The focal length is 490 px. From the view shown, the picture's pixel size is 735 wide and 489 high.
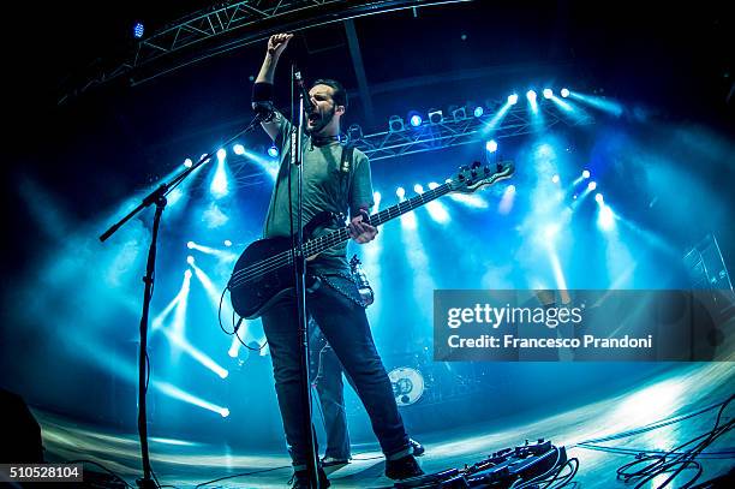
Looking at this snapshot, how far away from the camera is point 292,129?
2.61m

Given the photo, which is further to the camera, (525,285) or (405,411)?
(525,285)

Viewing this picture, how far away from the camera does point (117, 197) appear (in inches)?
343

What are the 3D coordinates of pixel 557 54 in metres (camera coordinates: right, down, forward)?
(3.27, -3.26, 8.35)

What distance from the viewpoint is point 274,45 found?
10.3 ft

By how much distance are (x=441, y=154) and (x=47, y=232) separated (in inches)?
289

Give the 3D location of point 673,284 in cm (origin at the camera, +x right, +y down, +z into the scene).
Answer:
(537, 70, 852)

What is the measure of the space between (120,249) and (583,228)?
9282 mm

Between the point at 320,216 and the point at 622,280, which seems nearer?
the point at 320,216

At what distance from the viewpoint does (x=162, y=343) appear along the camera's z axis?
984 centimetres

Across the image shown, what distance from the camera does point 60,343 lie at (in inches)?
319

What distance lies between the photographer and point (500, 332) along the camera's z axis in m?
8.61

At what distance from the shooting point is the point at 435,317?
9.10m

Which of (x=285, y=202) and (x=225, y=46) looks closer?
(x=285, y=202)

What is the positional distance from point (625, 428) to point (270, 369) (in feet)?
19.5

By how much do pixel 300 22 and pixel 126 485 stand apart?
18.5 ft

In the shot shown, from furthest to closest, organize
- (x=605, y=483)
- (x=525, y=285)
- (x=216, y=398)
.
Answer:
(x=525, y=285)
(x=216, y=398)
(x=605, y=483)

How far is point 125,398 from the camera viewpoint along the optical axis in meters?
8.77

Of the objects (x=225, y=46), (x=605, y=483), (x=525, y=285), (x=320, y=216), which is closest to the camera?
(x=605, y=483)

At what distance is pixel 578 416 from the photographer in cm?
494

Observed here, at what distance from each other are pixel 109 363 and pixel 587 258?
9.68 metres

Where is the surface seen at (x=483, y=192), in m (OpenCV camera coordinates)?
(2.52, -1.12, 10.57)

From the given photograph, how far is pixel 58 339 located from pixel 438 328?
6.38 metres
